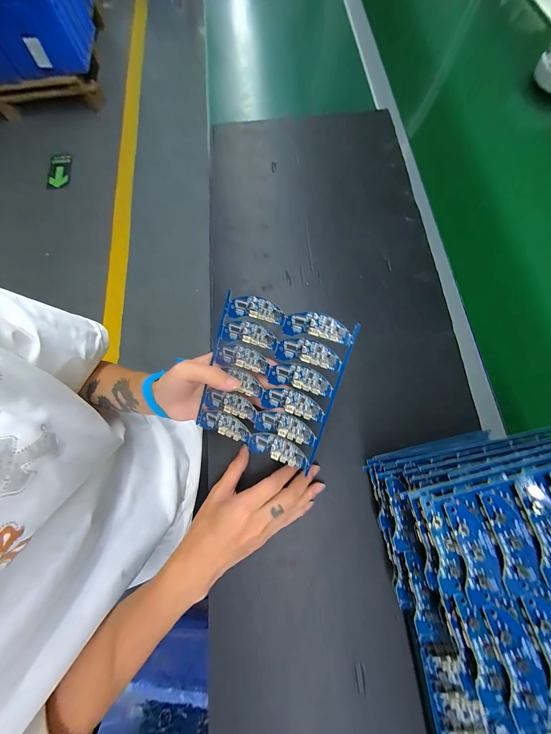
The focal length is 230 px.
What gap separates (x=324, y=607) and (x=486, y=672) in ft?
1.061

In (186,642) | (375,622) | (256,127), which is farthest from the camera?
(186,642)

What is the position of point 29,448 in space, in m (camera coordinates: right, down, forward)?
(-0.210, 0.070, 0.201)

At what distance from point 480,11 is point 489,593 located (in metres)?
1.517

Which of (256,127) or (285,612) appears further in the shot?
(256,127)

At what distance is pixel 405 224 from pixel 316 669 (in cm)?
70.9

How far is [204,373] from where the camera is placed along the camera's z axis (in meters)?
0.230

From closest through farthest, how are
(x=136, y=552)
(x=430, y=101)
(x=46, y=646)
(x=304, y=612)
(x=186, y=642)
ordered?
1. (x=46, y=646)
2. (x=136, y=552)
3. (x=304, y=612)
4. (x=186, y=642)
5. (x=430, y=101)

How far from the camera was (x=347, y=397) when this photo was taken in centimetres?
48.8

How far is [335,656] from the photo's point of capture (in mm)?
342

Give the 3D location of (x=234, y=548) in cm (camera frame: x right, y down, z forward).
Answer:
(-4.2, 19.0, 24.5)

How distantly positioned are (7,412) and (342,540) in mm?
538

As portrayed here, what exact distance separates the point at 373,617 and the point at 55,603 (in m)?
0.421

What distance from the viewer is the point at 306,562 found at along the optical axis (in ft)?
1.499

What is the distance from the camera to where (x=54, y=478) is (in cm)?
22.2

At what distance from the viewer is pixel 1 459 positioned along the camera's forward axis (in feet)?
0.593

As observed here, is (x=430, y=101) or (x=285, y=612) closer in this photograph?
(x=285, y=612)

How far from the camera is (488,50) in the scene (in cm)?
75.5

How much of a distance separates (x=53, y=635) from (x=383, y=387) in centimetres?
51.6

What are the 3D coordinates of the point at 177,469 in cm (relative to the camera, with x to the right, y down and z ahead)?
(-17.4, 18.3, 41.7)

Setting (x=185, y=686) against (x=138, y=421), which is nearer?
(x=138, y=421)

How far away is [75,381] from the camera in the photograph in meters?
0.295

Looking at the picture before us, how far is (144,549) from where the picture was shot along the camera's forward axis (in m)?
0.314
